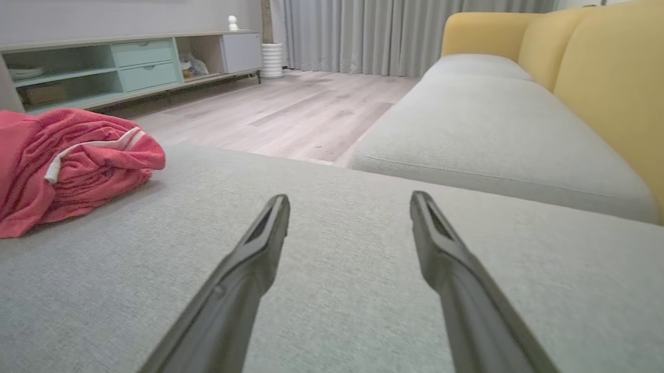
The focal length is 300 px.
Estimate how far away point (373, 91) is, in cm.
276.9
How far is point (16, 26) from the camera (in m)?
1.52
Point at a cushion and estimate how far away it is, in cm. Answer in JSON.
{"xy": [481, 134], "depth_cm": 62.6}
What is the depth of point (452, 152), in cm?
57.6
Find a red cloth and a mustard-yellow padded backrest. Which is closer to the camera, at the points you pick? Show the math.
Red cloth: pixel (9, 201), depth: about 29.4 cm
Mustard-yellow padded backrest: pixel (645, 77), depth: about 62.9 cm
Compare the depths: 29.4 < 62.9
Closer to the camera: red cloth
